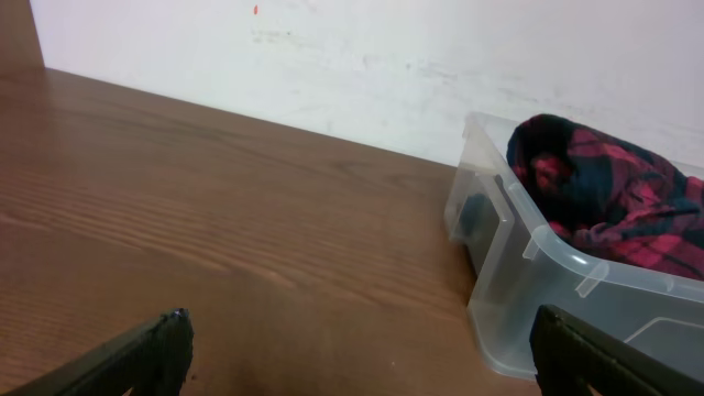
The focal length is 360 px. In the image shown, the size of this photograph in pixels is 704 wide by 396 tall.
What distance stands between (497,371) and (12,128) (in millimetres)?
592

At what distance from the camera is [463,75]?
554 millimetres

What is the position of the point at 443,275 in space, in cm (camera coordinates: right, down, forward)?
(9.4, 8.1, 37.8)

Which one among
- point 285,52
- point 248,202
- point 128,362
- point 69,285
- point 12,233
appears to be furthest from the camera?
point 285,52

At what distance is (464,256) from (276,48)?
0.42 m

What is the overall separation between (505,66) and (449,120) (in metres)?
0.11

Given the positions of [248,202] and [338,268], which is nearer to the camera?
[338,268]

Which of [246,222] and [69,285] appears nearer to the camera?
[69,285]

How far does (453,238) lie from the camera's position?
42.2 cm

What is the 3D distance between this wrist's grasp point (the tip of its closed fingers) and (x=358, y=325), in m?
0.22

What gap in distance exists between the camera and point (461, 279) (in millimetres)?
379

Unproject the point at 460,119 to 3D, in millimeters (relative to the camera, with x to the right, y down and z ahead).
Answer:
(175, -131, 591)

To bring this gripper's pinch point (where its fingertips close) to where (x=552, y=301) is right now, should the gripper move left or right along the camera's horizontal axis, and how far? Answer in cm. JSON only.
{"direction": "right", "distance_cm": 12.8}

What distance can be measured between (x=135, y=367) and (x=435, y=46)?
55.8 cm

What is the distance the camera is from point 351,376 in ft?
0.85

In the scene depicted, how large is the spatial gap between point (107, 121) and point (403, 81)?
436 millimetres

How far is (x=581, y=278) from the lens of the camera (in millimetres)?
206

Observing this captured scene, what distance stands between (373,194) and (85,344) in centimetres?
34.2

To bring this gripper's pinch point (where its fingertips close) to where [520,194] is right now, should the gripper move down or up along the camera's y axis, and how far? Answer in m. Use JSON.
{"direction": "up", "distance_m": 0.037}

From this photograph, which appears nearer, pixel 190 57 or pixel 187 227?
pixel 187 227

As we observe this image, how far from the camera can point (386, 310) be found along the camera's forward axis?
1.053 feet

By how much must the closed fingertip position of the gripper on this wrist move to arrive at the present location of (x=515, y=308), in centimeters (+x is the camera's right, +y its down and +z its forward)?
(11.7, 4.5, 16.1)

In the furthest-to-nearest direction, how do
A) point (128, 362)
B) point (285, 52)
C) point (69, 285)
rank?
point (285, 52), point (69, 285), point (128, 362)

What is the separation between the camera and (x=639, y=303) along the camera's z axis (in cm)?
21.0

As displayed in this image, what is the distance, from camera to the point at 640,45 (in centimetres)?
51.2

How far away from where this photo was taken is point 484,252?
35.3 centimetres

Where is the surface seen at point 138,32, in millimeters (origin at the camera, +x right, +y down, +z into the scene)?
(-346, -265, 564)
